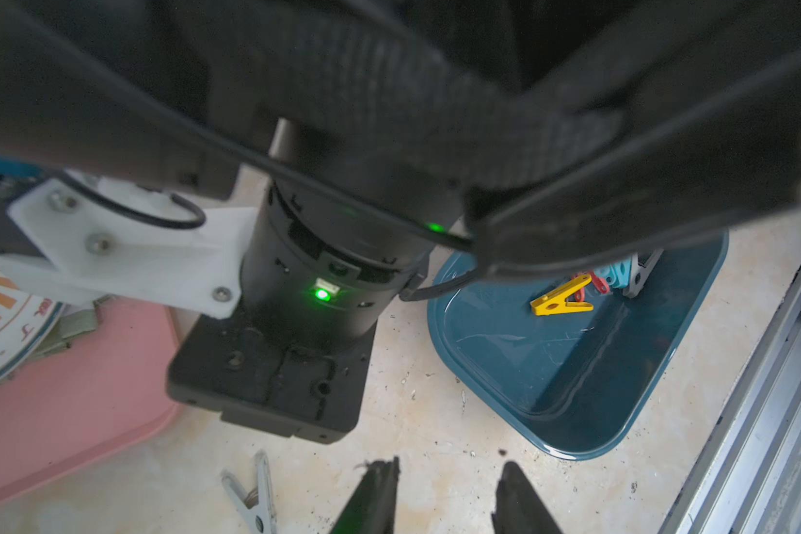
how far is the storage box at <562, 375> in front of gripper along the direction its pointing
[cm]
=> 15.6 centimetres.
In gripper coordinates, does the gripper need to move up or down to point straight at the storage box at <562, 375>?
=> Down.
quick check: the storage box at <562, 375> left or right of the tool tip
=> Right.
